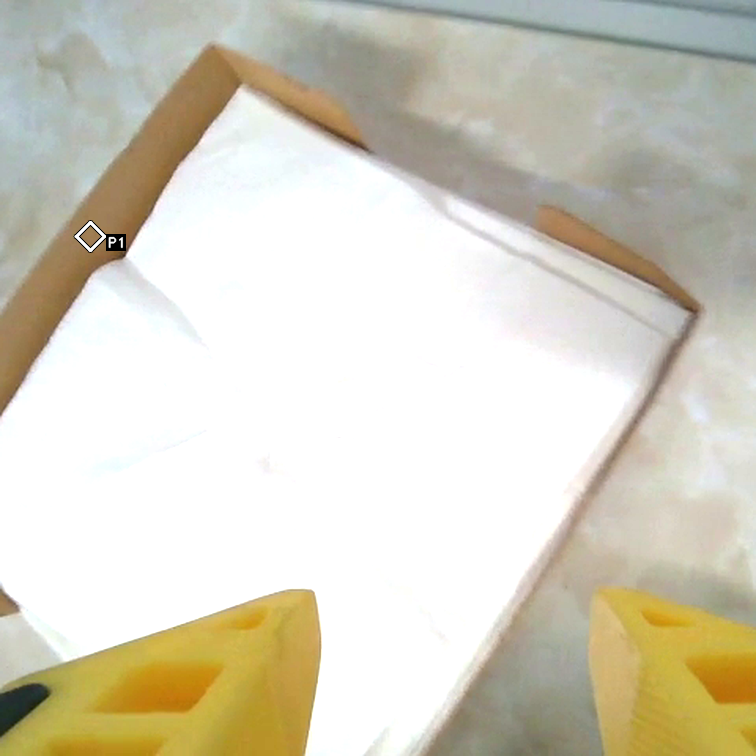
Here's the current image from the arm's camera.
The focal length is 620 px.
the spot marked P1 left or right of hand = Left.
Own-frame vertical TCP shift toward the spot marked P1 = Up.
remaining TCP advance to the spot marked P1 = 6.7 inches.
